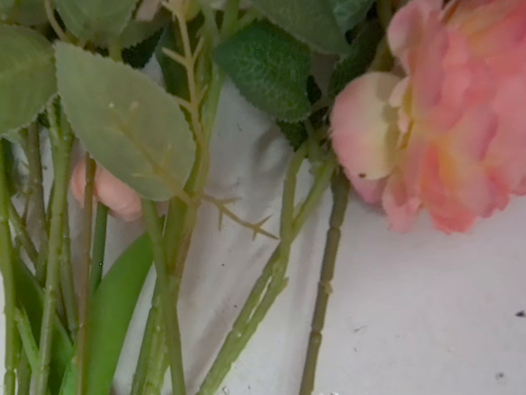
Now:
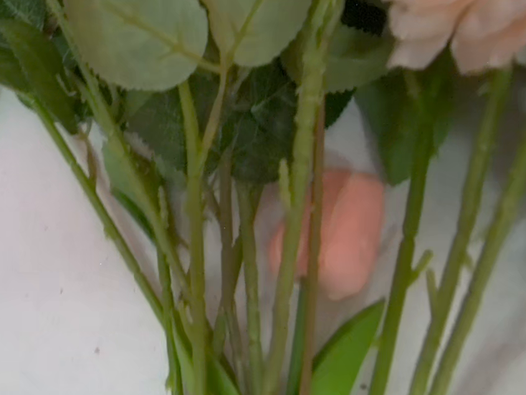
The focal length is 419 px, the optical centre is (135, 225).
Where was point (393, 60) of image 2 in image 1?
[138, 14]
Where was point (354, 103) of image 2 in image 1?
[155, 59]
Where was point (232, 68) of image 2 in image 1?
[20, 28]
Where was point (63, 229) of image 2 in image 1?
out of view
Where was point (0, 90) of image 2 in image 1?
out of view
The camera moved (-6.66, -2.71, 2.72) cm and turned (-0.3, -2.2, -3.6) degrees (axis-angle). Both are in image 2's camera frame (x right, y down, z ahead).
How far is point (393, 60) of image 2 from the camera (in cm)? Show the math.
Same point in image 1: (138, 14)
Lens distortion: small, but non-square pixels can throw off triangulation
Depth by eye ≈ 12.9 cm
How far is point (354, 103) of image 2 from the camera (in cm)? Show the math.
Same point in image 1: (155, 59)
Lens distortion: small, but non-square pixels can throw off triangulation
Depth by eye ≈ 16.8 cm
